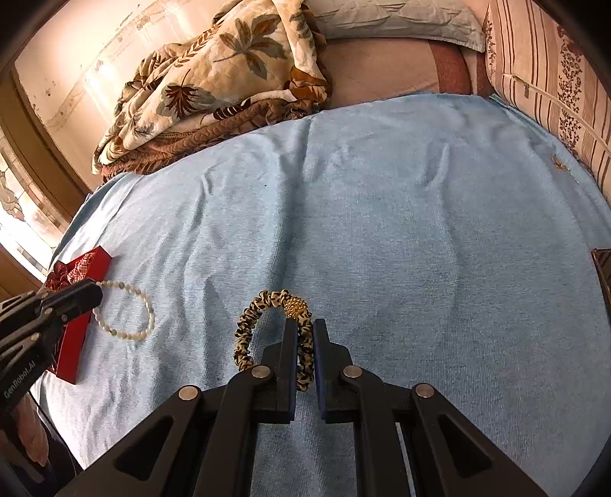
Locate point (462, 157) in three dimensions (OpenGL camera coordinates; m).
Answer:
(0.192, 0.127, -0.209)

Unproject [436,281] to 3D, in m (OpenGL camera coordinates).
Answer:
(0.097, -0.012, -0.148)

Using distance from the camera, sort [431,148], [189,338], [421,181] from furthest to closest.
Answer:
[431,148], [421,181], [189,338]

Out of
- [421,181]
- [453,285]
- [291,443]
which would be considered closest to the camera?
[291,443]

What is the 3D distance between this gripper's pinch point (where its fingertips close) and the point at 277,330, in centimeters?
4.0

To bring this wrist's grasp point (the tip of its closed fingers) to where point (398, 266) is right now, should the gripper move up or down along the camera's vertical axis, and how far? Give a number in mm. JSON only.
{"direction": "up", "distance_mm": 35}

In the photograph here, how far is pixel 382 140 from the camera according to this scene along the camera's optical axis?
0.267 meters

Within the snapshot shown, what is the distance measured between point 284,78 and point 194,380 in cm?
51.9

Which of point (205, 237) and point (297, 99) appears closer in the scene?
point (205, 237)

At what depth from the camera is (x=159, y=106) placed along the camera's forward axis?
1.168 ft

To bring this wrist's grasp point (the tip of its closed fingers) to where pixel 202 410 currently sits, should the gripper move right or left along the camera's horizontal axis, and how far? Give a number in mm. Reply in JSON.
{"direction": "left", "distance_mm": 34}

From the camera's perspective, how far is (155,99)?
1.171 ft

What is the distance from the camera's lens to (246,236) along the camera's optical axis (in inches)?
9.17

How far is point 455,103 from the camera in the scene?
11.65 inches

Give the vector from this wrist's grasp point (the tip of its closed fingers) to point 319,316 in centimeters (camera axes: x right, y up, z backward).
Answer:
(1.1, 0.0, -3.5)

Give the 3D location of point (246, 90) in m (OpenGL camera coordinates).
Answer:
(-0.111, 0.351, -0.369)

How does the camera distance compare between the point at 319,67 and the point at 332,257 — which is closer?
the point at 332,257

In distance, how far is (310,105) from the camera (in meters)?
0.395

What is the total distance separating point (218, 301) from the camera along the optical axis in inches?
7.70

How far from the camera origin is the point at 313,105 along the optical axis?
39.6 centimetres

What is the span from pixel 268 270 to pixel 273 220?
61 millimetres

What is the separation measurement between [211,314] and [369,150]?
0.849 ft

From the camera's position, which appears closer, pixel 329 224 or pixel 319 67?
pixel 329 224

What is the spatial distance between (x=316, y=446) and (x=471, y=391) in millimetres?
100

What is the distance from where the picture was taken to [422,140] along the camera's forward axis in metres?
0.245

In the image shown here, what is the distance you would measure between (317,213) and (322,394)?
17.9cm

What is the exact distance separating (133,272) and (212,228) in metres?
0.140
